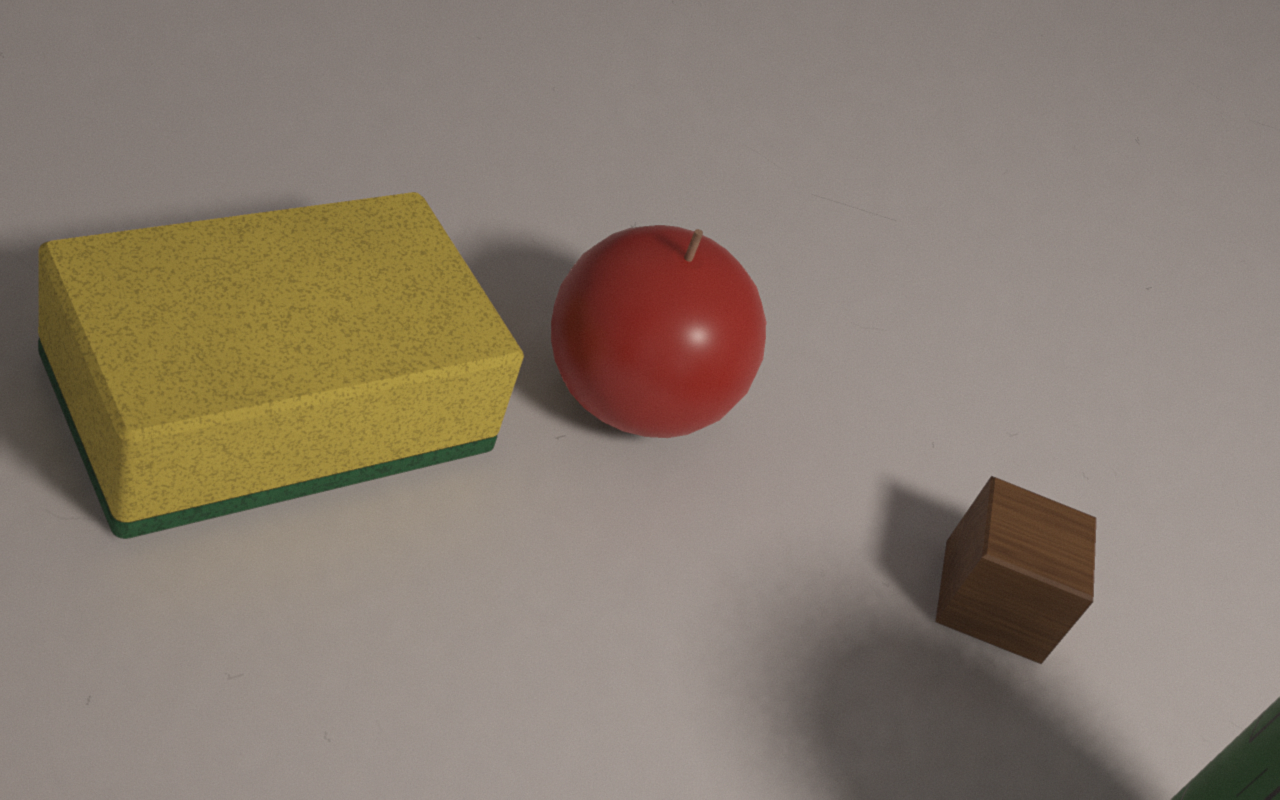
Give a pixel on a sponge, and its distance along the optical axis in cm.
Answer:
[269, 356], 38.7 cm

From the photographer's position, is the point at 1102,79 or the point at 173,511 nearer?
the point at 173,511

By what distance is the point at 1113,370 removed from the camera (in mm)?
555

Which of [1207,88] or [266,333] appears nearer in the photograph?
[266,333]

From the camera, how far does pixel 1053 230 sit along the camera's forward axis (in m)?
0.608

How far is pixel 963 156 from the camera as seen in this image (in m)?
0.627

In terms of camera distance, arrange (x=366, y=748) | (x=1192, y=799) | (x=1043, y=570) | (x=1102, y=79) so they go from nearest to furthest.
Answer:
(x=1192, y=799), (x=366, y=748), (x=1043, y=570), (x=1102, y=79)

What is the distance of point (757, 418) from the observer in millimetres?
483

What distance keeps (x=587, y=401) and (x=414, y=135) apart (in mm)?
147

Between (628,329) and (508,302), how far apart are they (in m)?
0.077

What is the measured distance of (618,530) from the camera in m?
0.434

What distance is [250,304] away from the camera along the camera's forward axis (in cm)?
39.7

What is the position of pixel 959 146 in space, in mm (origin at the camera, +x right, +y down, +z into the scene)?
(134, -106, 631)

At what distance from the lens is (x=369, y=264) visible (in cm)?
42.0

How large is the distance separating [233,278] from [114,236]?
3.3cm

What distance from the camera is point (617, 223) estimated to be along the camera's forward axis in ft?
1.743

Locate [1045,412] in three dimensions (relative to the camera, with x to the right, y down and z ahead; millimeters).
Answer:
(141, 4, 527)

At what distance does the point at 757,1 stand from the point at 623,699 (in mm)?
376
